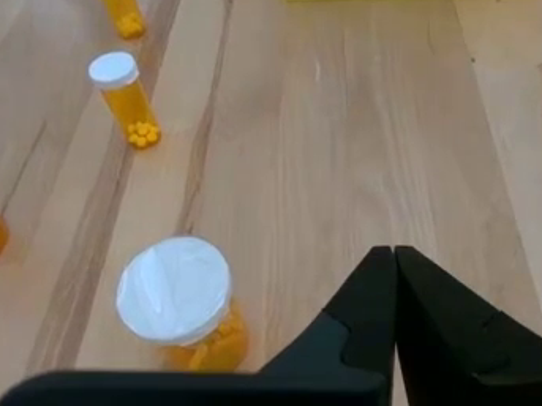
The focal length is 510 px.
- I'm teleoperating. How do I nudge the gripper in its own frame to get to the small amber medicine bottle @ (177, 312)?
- 7.3 cm to the left; 6.2 cm down; 6.9 cm forward
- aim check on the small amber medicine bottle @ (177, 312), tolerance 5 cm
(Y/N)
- N
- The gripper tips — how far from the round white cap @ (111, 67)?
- 24.9 cm
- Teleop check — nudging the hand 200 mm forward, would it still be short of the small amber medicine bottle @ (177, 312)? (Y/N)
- N
